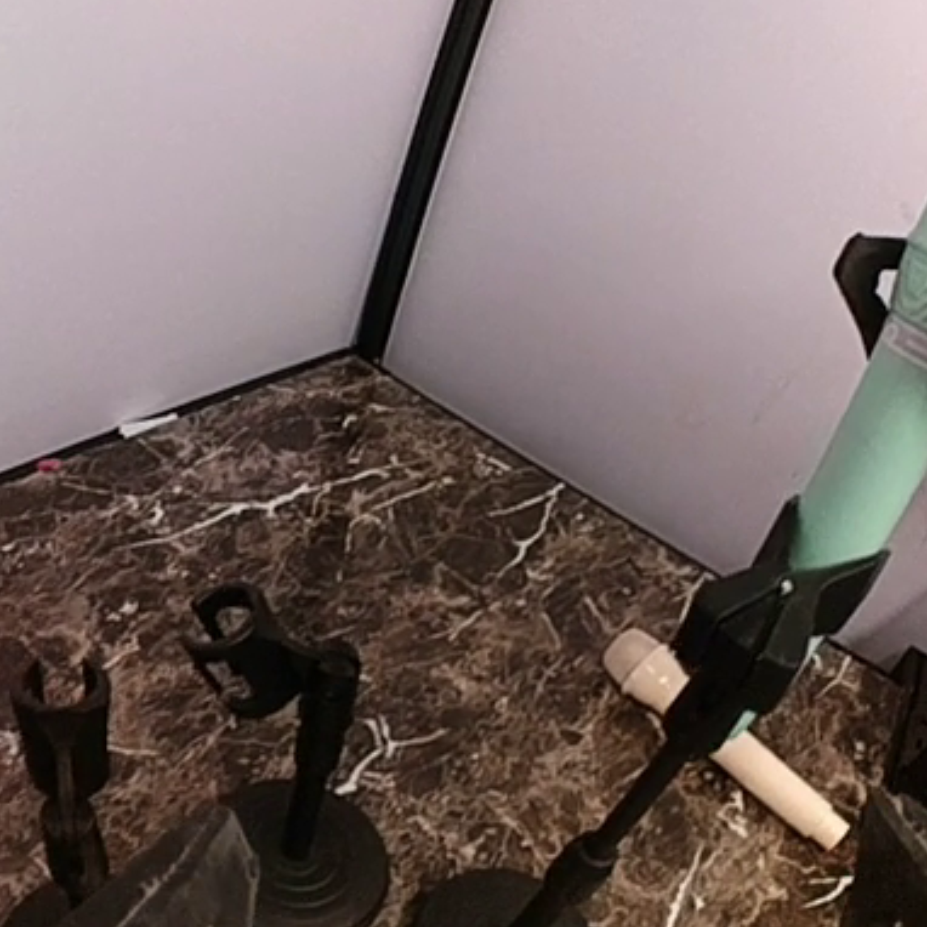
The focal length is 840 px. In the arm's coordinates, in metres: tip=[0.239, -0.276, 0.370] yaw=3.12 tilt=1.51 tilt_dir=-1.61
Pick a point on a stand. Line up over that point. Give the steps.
Stand: pixel (319, 848)
Going straight down, the gripper lands: below the image
Gap right in the image ≈ -0.018 m
Gap up in the image ≈ 0.197 m
Image right, in the arm's axes = (cos(yaw), sin(yaw)) = (cos(3.12), sin(3.12)) = (-1.000, 0.022)
Image up, in the arm's axes = (-sin(yaw), cos(yaw)) = (-0.022, -1.000)
Move = gap right × image right + gap up × image up = -0.018 × (-1.000, 0.022) + 0.197 × (-0.022, -1.000) = (0.014, -0.197) m
New position = tip + move = (0.239, -0.276) + (0.014, -0.197) = (0.253, -0.473) m
Length of the move = √(0.014² + (-0.197)²) = 0.197 m
Lined up before the move (within 0.02 m)? 0.197 ≥ 0.02, so no
